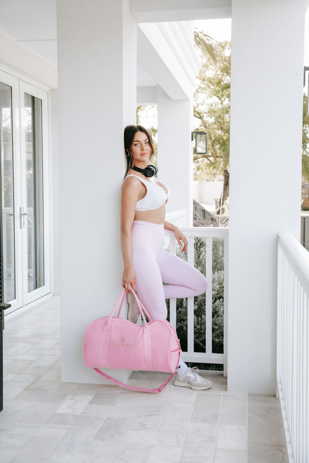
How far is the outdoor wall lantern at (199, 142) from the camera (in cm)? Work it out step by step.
Endpoints: (199, 131), (199, 154)
True span ≈ 34.0 cm
Span in the image = 154 - 131 = 23 px
Focal length ≈ 460 px
Distance from the camera = focal length × true span / span in the image = 460 × 34.0 / 23 = 680.0 cm
